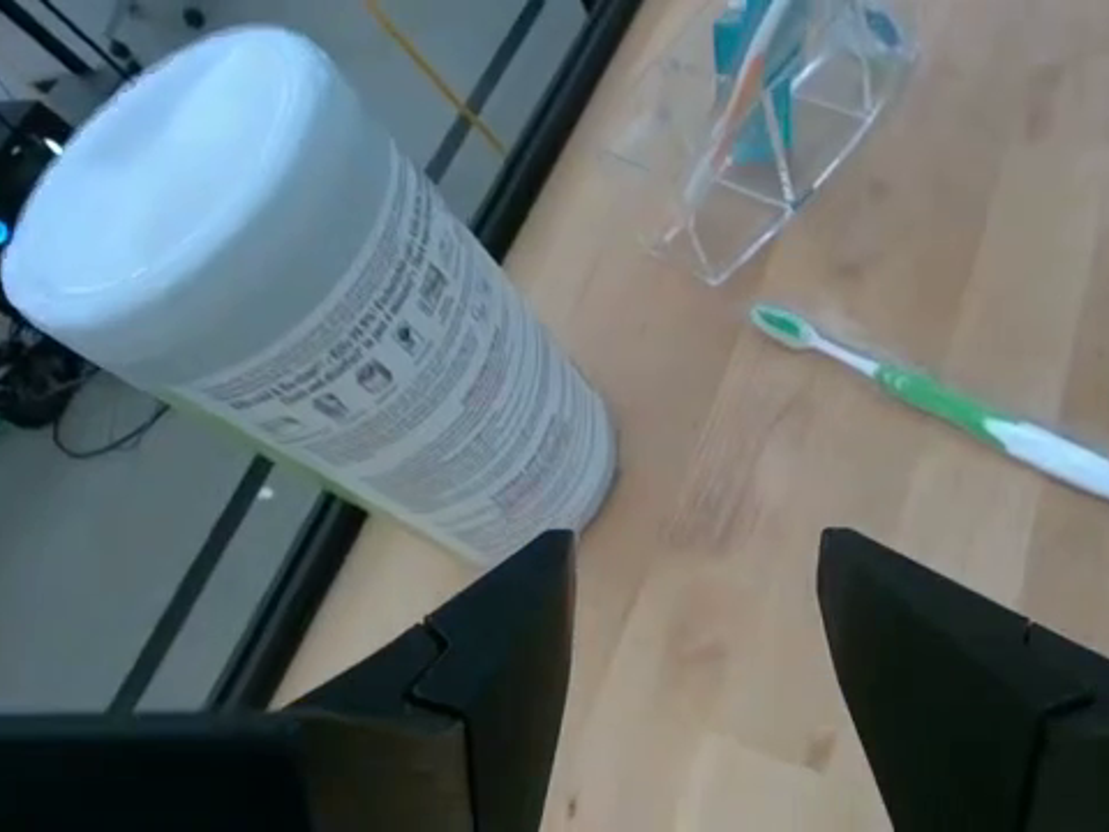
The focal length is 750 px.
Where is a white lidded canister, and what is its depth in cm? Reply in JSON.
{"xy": [319, 324], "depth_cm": 19.7}
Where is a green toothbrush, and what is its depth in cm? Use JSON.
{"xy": [987, 428], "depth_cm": 29.3}
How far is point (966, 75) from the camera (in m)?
0.38
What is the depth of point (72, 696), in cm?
153.8
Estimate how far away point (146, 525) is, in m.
1.69
